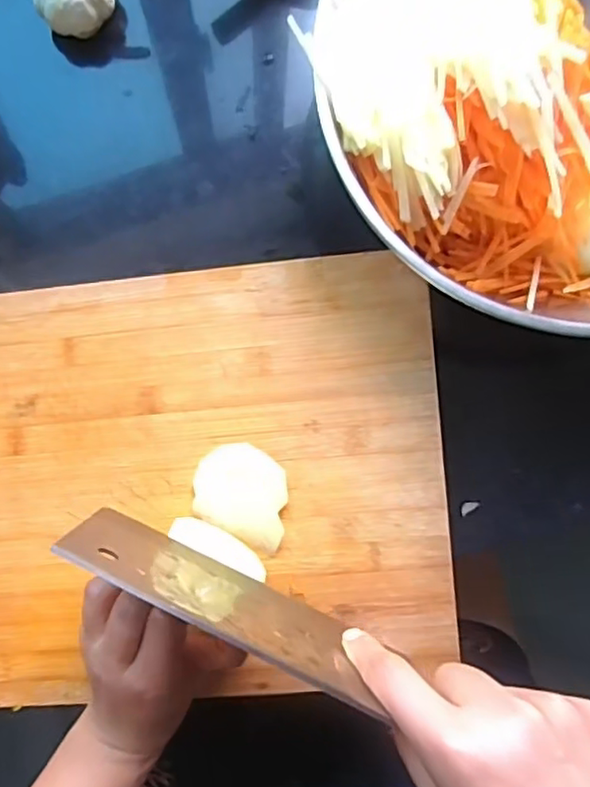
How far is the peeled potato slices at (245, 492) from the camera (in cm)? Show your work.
Edge pixels: (252, 445), (252, 548)
Real size ≈ 6.6 cm
Apparent size = 548 - 445 = 103 px
Focal length ≈ 630 px
Distance = focal length × real size / apparent size = 630 × 6.6 / 103 = 40.4 cm
